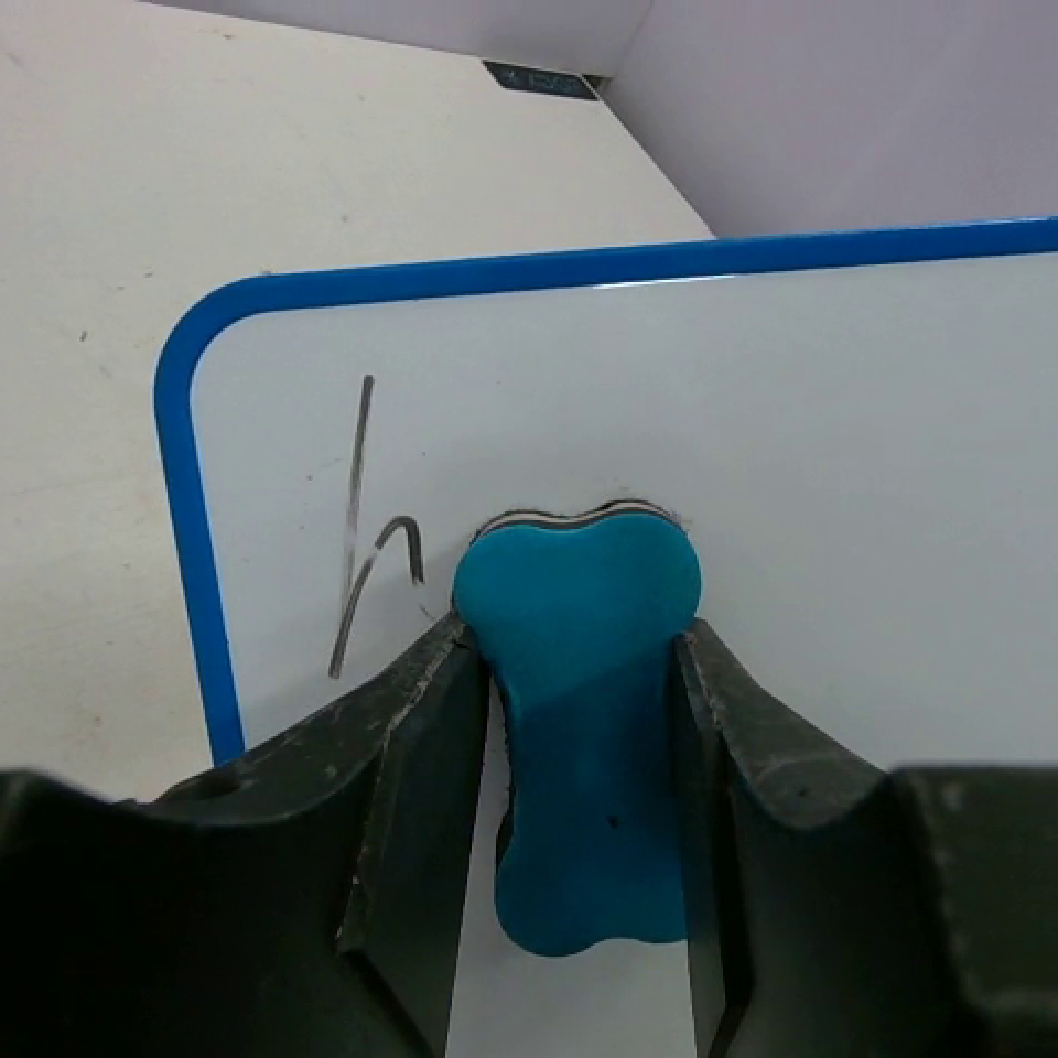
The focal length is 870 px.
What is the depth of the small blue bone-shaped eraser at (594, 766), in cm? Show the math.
Real size ≈ 6.7 cm
Endpoints: (571, 525), (612, 938)
Apparent size = √((612 - 571)² + (938 - 525)²) = 415 px
Distance from the camera = focal length × real size / apparent size = 870 × 6.7 / 415 = 14.0 cm
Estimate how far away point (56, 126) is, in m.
0.410
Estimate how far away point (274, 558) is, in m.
0.144
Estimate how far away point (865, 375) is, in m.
0.146
